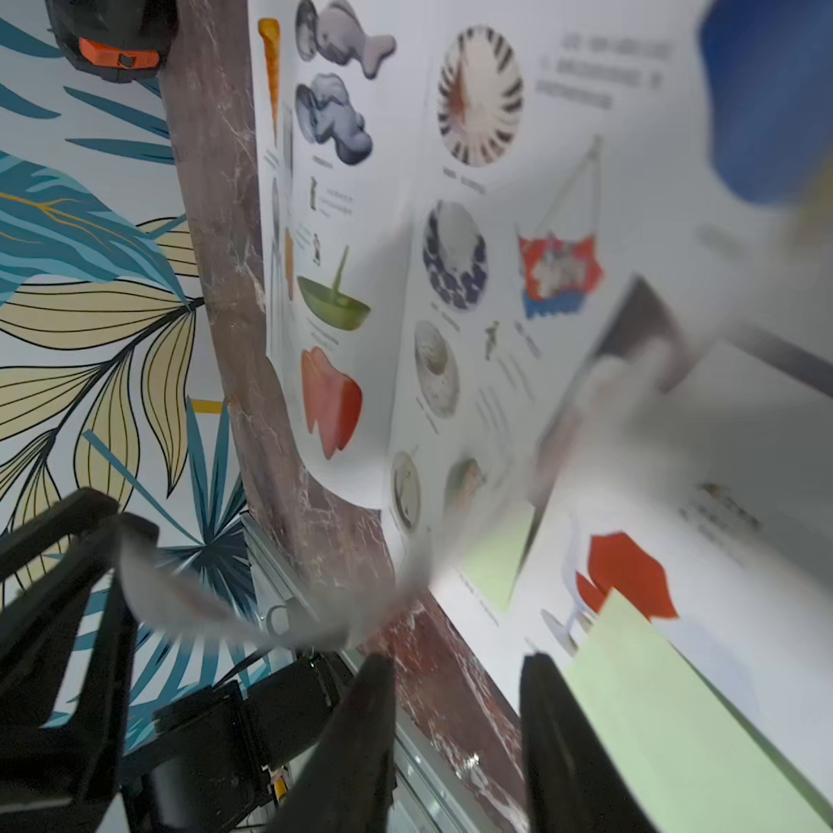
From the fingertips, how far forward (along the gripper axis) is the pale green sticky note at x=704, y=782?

0.9 cm

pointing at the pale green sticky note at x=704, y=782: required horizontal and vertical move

right by 6.7 cm; down by 5.3 cm

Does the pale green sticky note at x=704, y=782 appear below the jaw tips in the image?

yes

